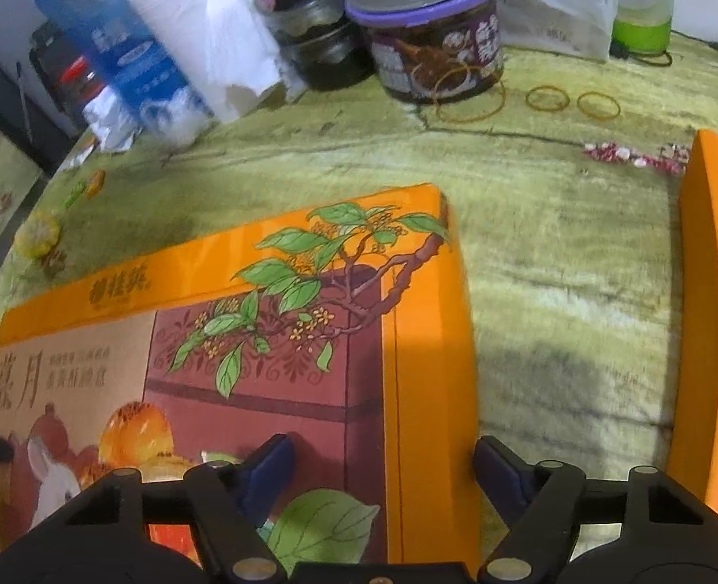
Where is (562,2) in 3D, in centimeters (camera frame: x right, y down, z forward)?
(13.5, -20.6, 22.6)

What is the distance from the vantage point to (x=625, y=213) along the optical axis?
19.7 cm

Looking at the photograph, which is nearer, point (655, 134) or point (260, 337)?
point (260, 337)

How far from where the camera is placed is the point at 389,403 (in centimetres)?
11.2

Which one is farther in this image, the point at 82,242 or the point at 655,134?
the point at 82,242

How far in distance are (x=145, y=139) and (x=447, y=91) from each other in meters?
0.326

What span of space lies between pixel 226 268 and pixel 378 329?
67mm

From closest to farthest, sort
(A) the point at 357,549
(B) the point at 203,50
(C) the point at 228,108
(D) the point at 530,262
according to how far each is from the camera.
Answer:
(A) the point at 357,549 → (D) the point at 530,262 → (B) the point at 203,50 → (C) the point at 228,108

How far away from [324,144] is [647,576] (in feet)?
0.972

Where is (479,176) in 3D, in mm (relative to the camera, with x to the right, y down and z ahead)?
(69, -68, 237)

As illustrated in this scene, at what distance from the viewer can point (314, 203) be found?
265 millimetres

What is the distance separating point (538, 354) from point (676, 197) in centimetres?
12.9

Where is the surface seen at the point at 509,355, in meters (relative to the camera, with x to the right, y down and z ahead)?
(0.067, 0.027, 0.183)

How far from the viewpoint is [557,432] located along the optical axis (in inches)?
6.32

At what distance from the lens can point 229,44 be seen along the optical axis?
28.5 cm

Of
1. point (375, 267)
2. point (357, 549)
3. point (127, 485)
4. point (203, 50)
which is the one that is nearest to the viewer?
point (127, 485)

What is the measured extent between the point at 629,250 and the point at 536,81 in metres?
0.154

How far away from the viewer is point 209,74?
29.5 cm

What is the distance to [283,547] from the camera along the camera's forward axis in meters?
0.108

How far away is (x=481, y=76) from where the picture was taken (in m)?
0.263

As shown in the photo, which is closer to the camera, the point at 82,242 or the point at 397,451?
the point at 397,451

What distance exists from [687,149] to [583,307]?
0.473 ft

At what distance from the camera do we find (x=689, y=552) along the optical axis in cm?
4.4
